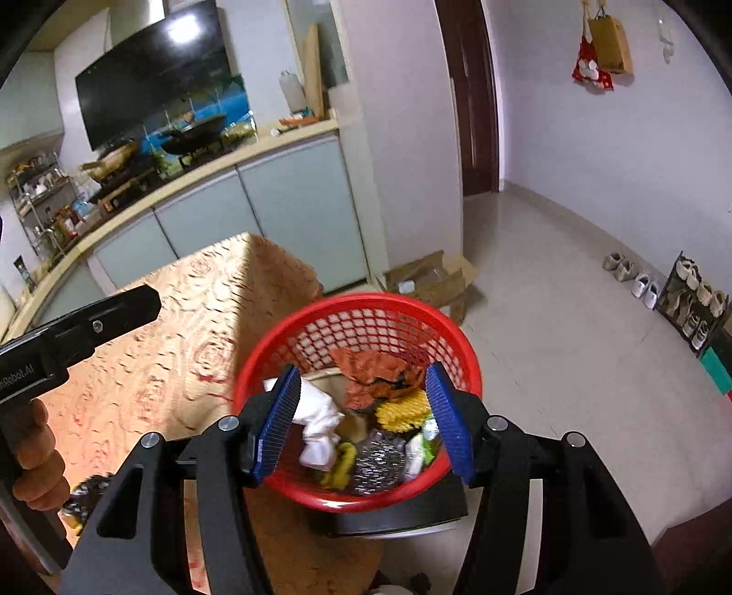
Judging from the image, how far is point (133,407) from point (362,215)? Use meters.
Answer:
I get 0.99 meters.
Please tell me the depth of point (590,219) as seen from the camera. Use meters.
Answer:
Roughly 1.31 meters.
is the camera less than 0.6 meters away from point (362,215)
True or false?
Answer:
false
Point (525,232) is how far from the camera? Use meters.
Answer:
I'd estimate 1.49 meters.
Work out how far point (133,407) is from the camera's viewpoint. Use meters.
Answer:
Estimated at 0.22 meters.
